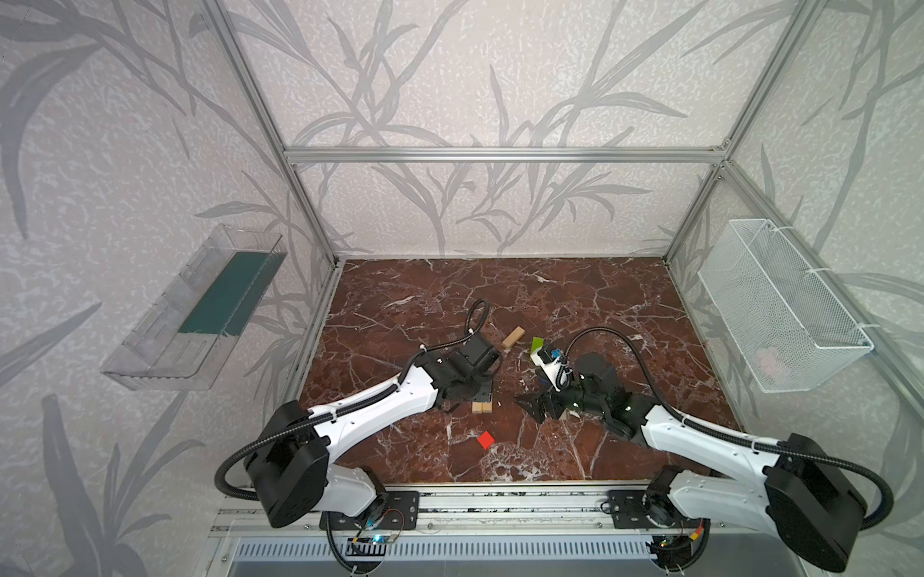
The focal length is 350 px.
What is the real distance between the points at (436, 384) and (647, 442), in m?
0.369
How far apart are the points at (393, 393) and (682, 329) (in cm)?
90.8
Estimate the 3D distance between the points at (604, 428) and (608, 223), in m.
0.753
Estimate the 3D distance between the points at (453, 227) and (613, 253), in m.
0.586
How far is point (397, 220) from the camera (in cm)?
116.6
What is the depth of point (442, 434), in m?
0.858
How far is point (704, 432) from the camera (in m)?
0.522
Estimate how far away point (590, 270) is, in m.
1.207
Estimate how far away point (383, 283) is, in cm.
117.3
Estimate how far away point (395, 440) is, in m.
0.850
